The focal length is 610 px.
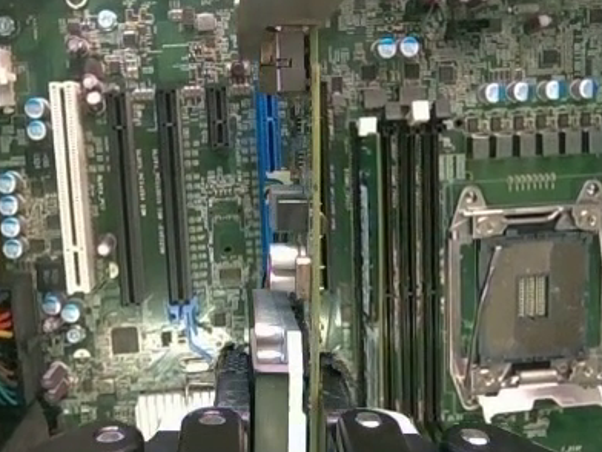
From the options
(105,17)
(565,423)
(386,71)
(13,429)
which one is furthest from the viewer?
(565,423)

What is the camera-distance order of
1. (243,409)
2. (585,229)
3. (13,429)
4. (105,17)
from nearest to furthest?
(243,409) < (13,429) < (105,17) < (585,229)

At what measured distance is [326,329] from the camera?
273 millimetres

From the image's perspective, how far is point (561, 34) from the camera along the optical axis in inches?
10.40

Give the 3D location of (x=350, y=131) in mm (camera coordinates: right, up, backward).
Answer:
(21, 40, -258)

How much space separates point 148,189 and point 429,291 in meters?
0.130

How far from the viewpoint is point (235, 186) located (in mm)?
256

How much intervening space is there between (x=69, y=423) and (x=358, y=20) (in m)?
0.215

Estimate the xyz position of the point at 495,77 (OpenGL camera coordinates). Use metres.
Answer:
(0.083, 0.064, -0.263)

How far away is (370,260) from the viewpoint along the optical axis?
26.4 cm

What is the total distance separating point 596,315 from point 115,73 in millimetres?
239

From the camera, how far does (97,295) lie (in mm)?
256

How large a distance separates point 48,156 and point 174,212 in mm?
57

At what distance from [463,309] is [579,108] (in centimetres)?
10.2

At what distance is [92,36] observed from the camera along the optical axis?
23.7 centimetres

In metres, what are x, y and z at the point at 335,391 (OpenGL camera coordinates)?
(0.007, -0.035, -0.133)

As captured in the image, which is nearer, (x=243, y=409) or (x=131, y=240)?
(x=243, y=409)

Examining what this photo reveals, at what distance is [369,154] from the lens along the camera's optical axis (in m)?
0.247

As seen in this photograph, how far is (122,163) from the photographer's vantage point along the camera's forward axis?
0.799ft

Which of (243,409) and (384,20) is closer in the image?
(243,409)

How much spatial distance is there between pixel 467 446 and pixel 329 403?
0.033 m

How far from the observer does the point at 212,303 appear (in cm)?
26.4

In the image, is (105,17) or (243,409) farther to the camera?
(105,17)
